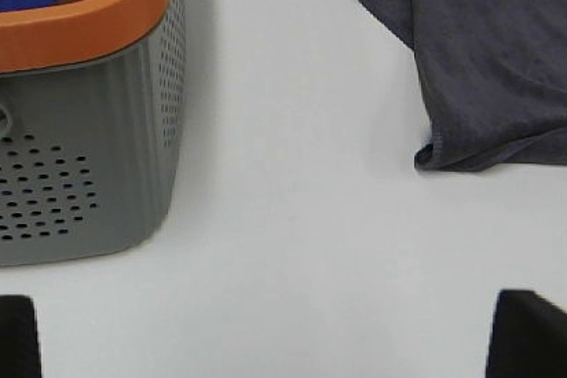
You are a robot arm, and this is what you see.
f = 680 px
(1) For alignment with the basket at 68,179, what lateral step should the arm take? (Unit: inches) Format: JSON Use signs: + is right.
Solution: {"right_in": -3.9}
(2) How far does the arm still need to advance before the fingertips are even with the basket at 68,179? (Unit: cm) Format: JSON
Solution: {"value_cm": 22.8}
